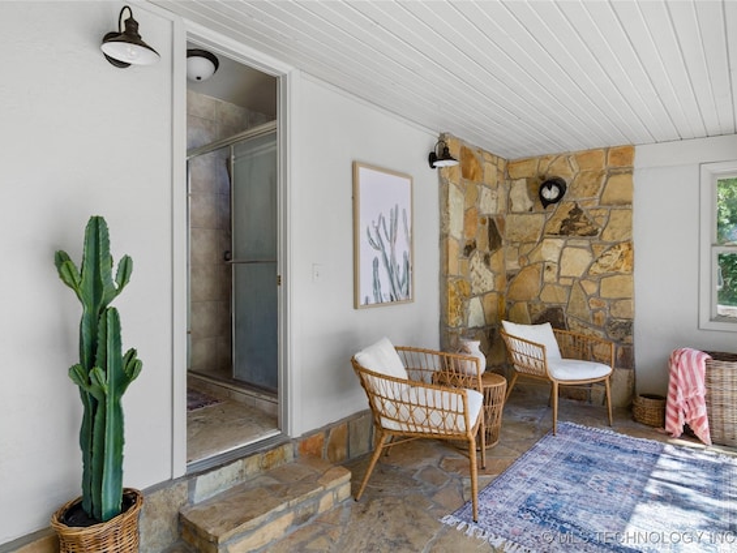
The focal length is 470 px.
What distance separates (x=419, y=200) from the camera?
12.1 feet

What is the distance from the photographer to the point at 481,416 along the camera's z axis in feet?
8.73

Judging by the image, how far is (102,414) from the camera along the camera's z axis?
1.60m

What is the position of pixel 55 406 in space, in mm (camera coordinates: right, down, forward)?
(-1176, 488, 1728)

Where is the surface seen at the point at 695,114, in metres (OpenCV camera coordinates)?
(2.30, -1.14, 3.32)

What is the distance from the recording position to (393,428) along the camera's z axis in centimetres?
248

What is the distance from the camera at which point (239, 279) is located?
3.61 metres

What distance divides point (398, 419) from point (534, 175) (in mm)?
3172

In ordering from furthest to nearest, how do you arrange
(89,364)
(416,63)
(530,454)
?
(530,454) → (416,63) → (89,364)

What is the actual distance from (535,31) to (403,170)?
1.49m

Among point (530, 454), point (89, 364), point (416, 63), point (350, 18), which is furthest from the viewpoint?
point (530, 454)

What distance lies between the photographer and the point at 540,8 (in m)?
1.95

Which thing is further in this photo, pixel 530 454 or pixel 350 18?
pixel 530 454

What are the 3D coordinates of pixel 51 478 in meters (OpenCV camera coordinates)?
(-1.18, 0.75, 1.72)

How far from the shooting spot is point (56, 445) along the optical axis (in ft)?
5.68

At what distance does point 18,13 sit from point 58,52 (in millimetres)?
154

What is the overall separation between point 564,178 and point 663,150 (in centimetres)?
80

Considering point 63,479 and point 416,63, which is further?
point 416,63

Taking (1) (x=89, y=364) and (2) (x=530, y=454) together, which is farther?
(2) (x=530, y=454)

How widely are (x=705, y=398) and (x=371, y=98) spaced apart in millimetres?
3195

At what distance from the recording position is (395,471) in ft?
9.32

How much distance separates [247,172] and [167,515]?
2.31 meters

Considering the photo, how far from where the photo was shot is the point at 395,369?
2.77m
